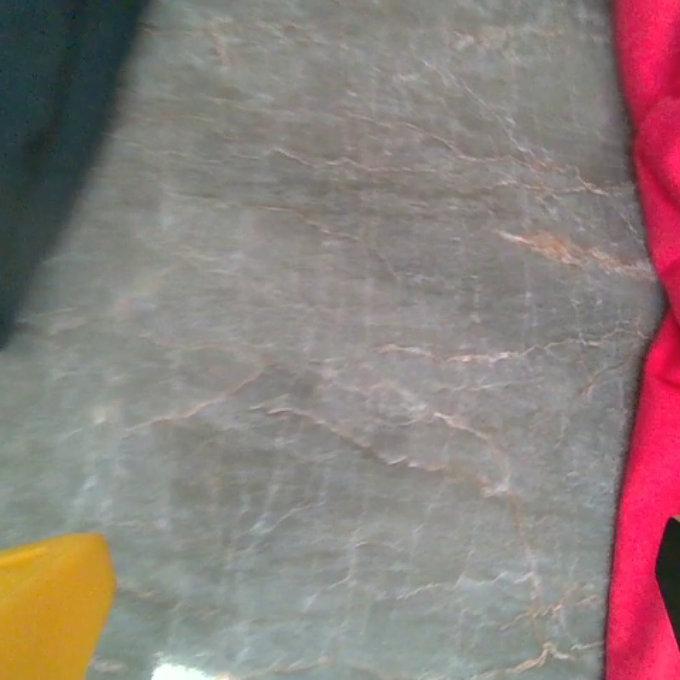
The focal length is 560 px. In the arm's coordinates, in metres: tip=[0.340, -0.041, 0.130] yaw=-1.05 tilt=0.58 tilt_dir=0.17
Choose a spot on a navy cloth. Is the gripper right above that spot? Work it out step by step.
Navy cloth: at (24, 71)
Going straight down, the gripper lands at: (316, 463)
Gap right in the image ≈ -0.096 m
Gap up in the image ≈ 0.131 m
Image right, in the arm's axes = (cos(yaw), sin(yaw)) = (cos(-1.05), sin(-1.05)) = (0.498, -0.867)
Image up, in the arm's axes = (-sin(yaw), cos(yaw)) = (0.867, 0.498)
Move = gap right × image right + gap up × image up = -0.096 × (0.498, -0.867) + 0.131 × (0.867, 0.498) = (0.066, 0.148) m
Goal = tip + move = (0.340, -0.041) + (0.066, 0.148) = (0.406, 0.107) m
Length of the move = √(0.066² + 0.148²) = 0.162 m
Lined up (within 0.02 m)? 0.162 ≥ 0.02, so no
